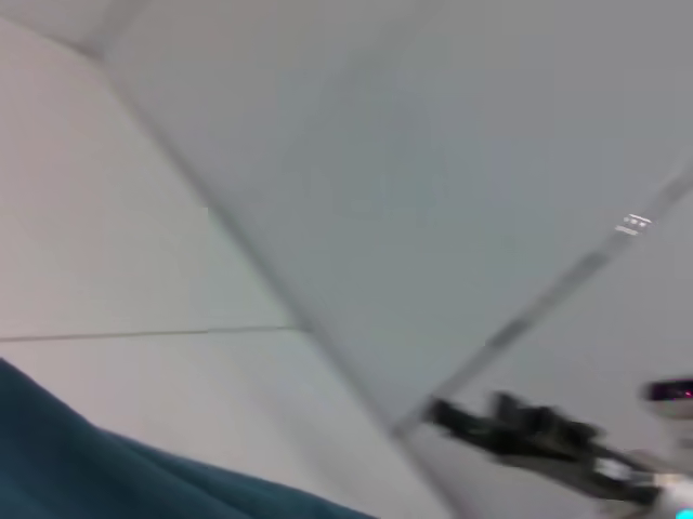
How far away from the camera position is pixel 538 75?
728 mm

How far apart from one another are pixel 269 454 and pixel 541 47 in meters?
0.517

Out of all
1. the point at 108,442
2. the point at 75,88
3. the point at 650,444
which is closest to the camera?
the point at 108,442

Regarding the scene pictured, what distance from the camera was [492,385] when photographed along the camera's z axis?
72.6 centimetres

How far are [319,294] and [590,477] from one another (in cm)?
42.3

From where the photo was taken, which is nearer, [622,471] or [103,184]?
[622,471]

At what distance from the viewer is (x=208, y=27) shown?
0.940 m

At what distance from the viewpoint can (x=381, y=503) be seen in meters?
0.659

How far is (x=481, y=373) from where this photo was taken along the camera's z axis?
2.403 ft

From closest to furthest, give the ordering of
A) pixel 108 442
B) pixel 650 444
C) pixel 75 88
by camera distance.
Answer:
1. pixel 108 442
2. pixel 650 444
3. pixel 75 88

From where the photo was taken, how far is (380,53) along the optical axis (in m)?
0.818

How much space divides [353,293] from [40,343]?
407 mm

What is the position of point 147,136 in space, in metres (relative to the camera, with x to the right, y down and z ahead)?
(-0.279, -0.185, 0.967)

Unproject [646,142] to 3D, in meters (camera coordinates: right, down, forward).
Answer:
(0.311, -0.123, 0.674)

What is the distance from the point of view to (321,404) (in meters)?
0.726

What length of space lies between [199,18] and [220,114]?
0.486ft

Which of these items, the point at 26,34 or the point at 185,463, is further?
the point at 26,34

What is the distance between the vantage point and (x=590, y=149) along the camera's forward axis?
0.698m

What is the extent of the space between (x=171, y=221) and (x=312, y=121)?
0.220 meters

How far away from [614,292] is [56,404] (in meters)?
0.529

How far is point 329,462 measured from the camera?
644 mm

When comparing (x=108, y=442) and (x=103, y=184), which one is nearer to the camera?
(x=108, y=442)

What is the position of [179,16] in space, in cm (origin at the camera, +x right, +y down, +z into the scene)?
(-23.1, -35.8, 96.4)
